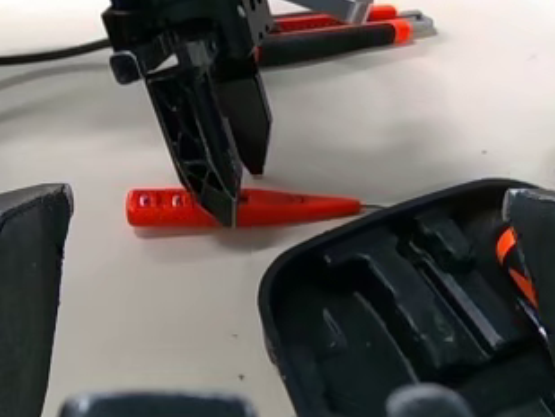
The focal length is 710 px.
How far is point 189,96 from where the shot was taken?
0.896ft

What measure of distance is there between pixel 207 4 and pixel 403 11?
0.673ft

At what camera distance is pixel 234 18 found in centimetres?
27.1

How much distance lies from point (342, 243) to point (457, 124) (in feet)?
0.403

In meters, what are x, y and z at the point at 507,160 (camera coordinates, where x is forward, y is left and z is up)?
(0.350, -0.110, 0.023)

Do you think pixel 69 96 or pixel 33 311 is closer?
pixel 33 311

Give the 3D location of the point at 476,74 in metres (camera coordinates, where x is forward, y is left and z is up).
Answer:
(0.401, -0.110, 0.075)

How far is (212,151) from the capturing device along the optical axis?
283mm

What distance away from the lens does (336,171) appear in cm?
34.2

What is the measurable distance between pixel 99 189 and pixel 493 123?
0.652 ft

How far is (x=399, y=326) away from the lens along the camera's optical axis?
0.864 feet

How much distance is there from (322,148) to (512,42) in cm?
15.3

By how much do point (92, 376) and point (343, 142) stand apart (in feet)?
0.545

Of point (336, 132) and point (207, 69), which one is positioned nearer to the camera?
point (207, 69)

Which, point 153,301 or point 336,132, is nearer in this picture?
point 153,301

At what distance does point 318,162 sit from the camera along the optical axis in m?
0.345

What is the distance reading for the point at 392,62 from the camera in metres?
0.409

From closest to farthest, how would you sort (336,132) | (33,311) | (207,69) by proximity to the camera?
(33,311)
(207,69)
(336,132)

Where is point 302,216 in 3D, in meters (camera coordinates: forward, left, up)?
(0.318, -0.011, -0.003)

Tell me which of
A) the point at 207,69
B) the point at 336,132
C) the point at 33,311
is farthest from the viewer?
the point at 336,132

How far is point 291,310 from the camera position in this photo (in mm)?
269

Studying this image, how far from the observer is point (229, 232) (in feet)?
1.028

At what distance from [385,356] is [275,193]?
9.4 cm
